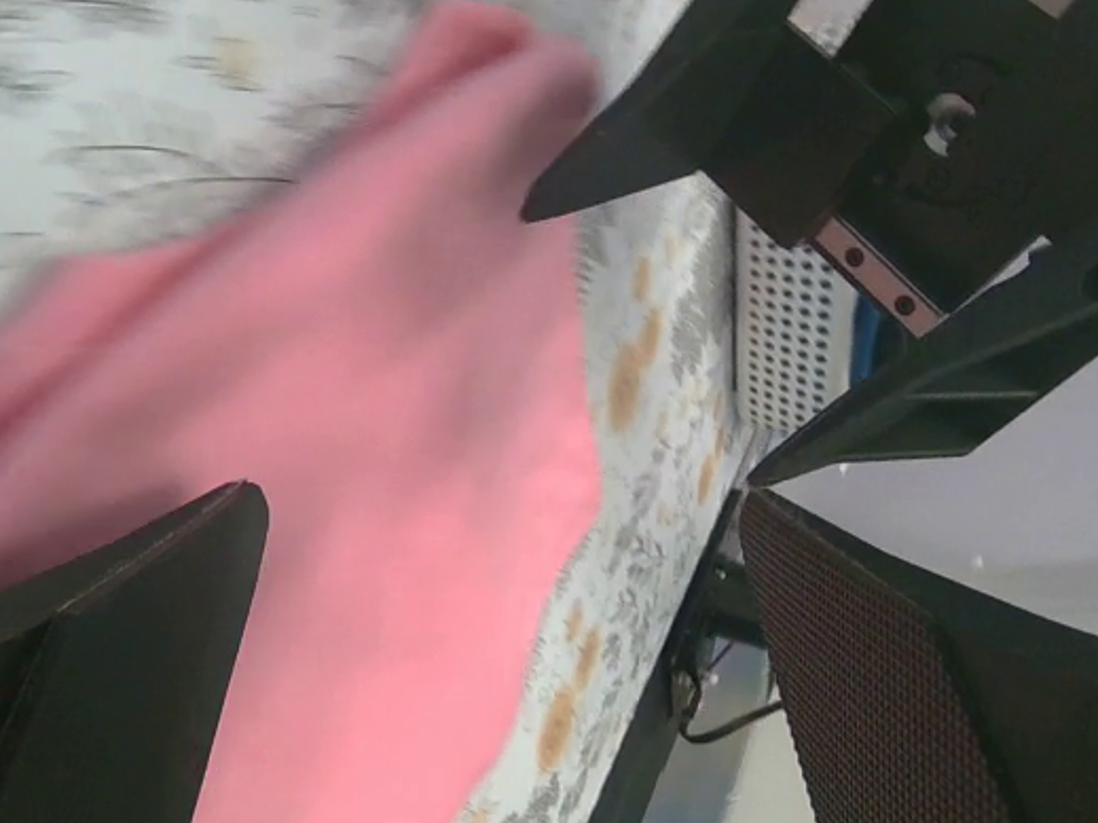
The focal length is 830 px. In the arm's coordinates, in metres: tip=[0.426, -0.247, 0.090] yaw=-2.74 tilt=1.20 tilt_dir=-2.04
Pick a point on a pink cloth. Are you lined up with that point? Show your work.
Pink cloth: at (362, 348)
Spot straight below the gripper: (261, 459)
Error right in the picture ≈ 0.032 m
Error up in the picture ≈ 0.019 m
Picture right, in the arm's axes = (cos(yaw), sin(yaw)) = (cos(-2.74), sin(-2.74)) = (-0.920, -0.391)
Picture up, in the arm's axes = (-sin(yaw), cos(yaw)) = (0.391, -0.920)
Move = error right × picture right + error up × picture up = 0.032 × (-0.920, -0.391) + 0.019 × (0.391, -0.920) = (-0.022, -0.030) m
Goal = tip + move = (0.426, -0.247) + (-0.022, -0.030) = (0.404, -0.277) m
Length of the move = √((-0.022)² + (-0.030)²) = 0.037 m
Lined up (within 0.02 m)? 0.037 ≥ 0.02, so no
